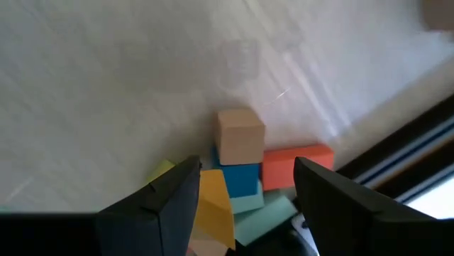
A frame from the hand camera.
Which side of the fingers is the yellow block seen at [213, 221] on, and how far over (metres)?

Left: 0.018 metres

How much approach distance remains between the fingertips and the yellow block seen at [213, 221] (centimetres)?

2.1 centimetres

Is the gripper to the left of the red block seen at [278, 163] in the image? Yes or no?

Yes

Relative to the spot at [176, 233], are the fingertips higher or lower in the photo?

Higher

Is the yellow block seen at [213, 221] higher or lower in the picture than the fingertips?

Lower

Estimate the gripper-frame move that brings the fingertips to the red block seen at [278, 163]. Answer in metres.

Right: 0.033 metres, down: 0.040 metres and forward: 0.075 metres

